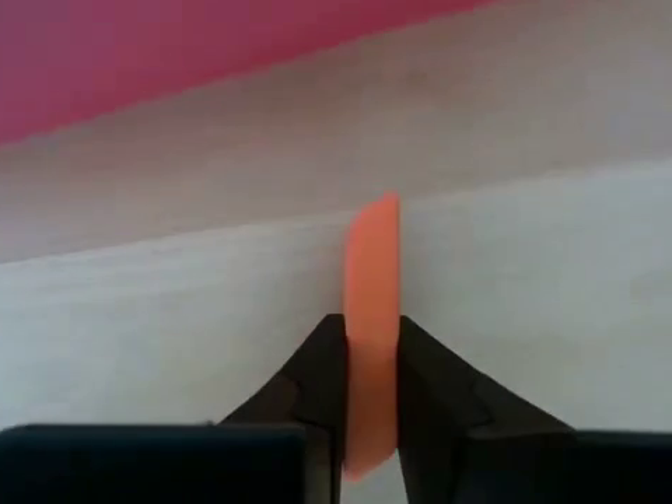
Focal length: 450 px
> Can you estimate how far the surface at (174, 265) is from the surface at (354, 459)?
6.1 centimetres.
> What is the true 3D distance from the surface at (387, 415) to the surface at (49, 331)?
8.2 centimetres.
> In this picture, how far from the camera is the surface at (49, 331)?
10.7 centimetres.
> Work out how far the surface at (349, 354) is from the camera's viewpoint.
8.9 centimetres.
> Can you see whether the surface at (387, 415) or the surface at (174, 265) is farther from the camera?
The surface at (174, 265).
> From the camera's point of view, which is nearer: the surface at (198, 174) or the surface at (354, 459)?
The surface at (354, 459).
